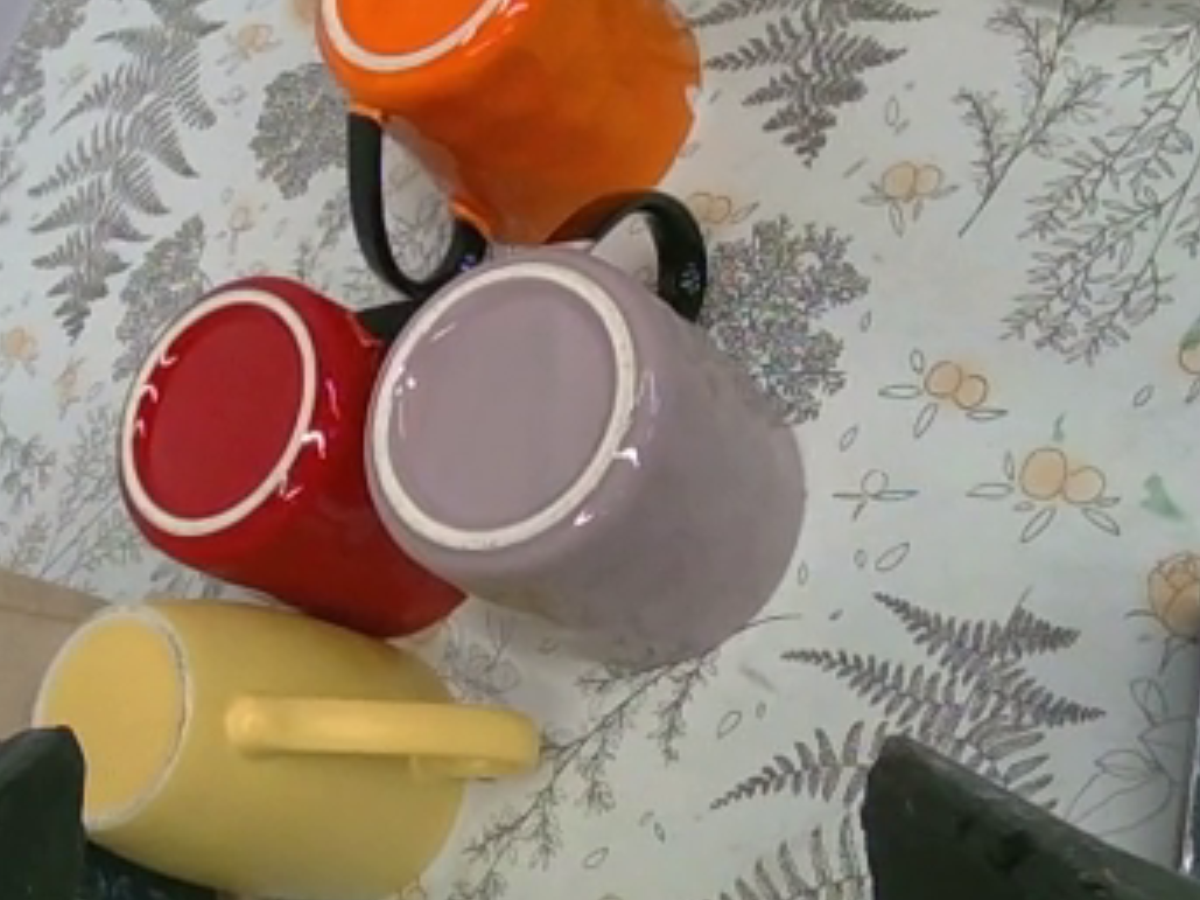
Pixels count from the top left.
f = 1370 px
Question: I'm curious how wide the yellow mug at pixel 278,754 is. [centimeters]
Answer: 7.4 cm

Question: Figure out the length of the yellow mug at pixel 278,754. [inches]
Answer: 4.7 in

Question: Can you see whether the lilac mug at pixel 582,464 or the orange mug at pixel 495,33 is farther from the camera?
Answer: the orange mug

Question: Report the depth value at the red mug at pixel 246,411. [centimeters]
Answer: 35.9 cm

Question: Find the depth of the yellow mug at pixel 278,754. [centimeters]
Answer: 33.4 cm

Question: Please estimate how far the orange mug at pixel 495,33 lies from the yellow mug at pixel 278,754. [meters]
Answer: 0.192 m

